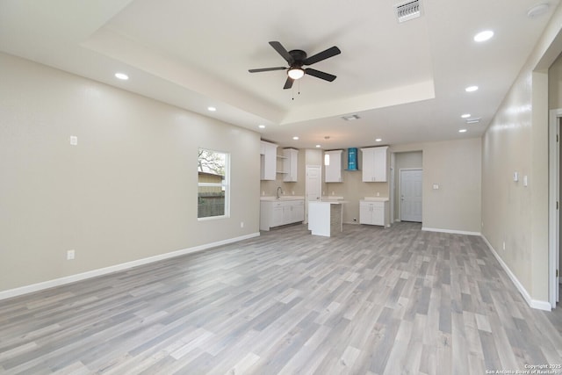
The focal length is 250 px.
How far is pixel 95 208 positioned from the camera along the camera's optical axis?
362cm

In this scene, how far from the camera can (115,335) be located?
2178mm

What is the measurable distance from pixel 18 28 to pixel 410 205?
411 inches

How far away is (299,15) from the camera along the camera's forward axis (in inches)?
101

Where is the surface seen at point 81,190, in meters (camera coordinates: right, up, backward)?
(-2.78, -0.04, -3.49)

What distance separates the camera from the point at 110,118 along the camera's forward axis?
3.78 meters

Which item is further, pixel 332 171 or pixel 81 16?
pixel 332 171

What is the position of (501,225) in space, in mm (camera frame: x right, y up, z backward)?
(3664, -627, -4164)

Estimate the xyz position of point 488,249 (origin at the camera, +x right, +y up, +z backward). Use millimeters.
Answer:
(4348, -1305, -5254)

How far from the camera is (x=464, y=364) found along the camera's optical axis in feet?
6.04

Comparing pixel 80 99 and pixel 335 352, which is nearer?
pixel 335 352

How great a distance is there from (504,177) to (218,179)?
17.2 feet

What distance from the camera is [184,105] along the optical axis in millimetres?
4605

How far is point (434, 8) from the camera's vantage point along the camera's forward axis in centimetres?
208

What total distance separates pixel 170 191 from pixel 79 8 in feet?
9.57

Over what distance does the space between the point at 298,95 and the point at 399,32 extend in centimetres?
224

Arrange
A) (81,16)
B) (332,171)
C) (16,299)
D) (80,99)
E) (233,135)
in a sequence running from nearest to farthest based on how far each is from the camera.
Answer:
(81,16), (16,299), (80,99), (233,135), (332,171)

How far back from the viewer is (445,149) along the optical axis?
7406mm

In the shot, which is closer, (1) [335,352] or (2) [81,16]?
(1) [335,352]

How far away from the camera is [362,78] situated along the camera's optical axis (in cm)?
400

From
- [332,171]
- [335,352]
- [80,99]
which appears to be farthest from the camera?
[332,171]

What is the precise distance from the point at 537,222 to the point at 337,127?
13.3 feet

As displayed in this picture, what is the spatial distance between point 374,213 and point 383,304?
19.4 ft
